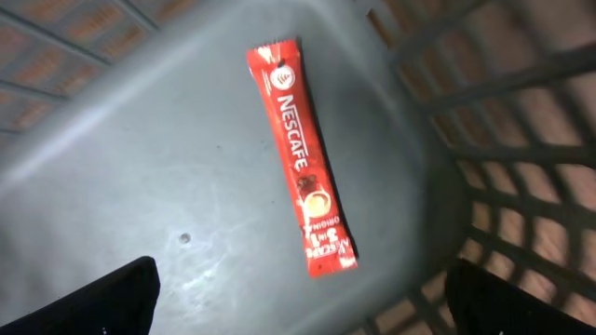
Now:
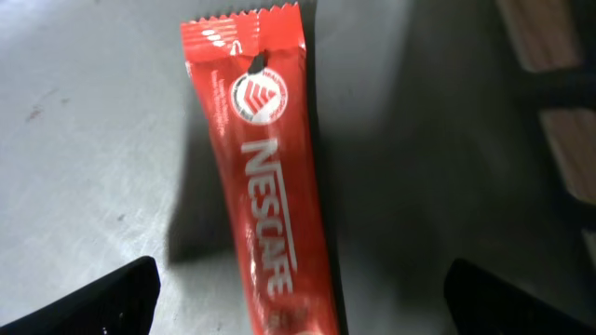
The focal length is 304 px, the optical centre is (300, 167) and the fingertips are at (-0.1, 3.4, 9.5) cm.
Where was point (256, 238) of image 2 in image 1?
[288, 139]
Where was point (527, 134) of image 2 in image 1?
[394, 77]
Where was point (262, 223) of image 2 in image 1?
[290, 132]
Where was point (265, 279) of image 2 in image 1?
[294, 160]
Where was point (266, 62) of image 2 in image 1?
[284, 63]
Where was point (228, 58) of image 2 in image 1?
[267, 63]
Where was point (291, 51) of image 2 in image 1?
[294, 57]
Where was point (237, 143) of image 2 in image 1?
[275, 98]
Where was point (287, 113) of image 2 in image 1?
[295, 83]
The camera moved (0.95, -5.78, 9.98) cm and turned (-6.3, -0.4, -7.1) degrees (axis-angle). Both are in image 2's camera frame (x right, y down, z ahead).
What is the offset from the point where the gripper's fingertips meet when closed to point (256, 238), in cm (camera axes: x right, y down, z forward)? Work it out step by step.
Match in image 1: (288, 139)
Lens distortion: small
Without the rotation = (288, 139) rotated by (6.3, 0.4, 7.1) degrees = (296, 104)
Shift in y = 104 - 238 = -134 px
Pixels from centre = 104 - 167 = -63 px
Depth = (focal length * move down - pixels from centre * move ahead) / shift = (304 * (-5.78) - (-63) * 9.98) / (-134) = (-1757.12 - (-628.74)) / (-134) = -1128.38 / (-134) = 8.4 cm
Right of the camera = (x - centre x) * depth / focal length = (256 - 300) * 8.4 / 304 = -1.2 cm
Down from the camera = (y - centre y) * depth / focal length = (238 - 167) * 8.4 / 304 = 2.0 cm
Offset = (right, down, depth) - fingertips = (-1.2, 2.0, 8.4) - (-0.1, 3.4, 9.5) = (-1.1, -1.4, -1.1) cm
Between the fingers? maybe
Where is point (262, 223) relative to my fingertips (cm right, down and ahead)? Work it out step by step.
Match in image 1: (290, 132)
Lens distortion: small
Without the rotation = (290, 132) rotated by (6.3, 0.4, 7.1) degrees = (299, 97)
Shift in y = 97 - 223 = -126 px
Pixels from centre = 97 - 167 = -70 px
Depth = (focal length * move down - pixels from centre * move ahead) / shift = (304 * (-5.78) - (-70) * 9.98) / (-126) = (-1757.12 - (-698.6)) / (-126) = -1058.52 / (-126) = 8.4 cm
Right of the camera = (x - centre x) * depth / focal length = (262 - 300) * 8.4 / 304 = -1.1 cm
Down from the camera = (y - centre y) * depth / focal length = (223 - 167) * 8.4 / 304 = 1.5 cm
Offset = (right, down, depth) - fingertips = (-1.1, 1.5, 8.4) - (-0.1, 3.4, 9.5) = (-1.0, -1.9, -1.1) cm
Between the fingers? no
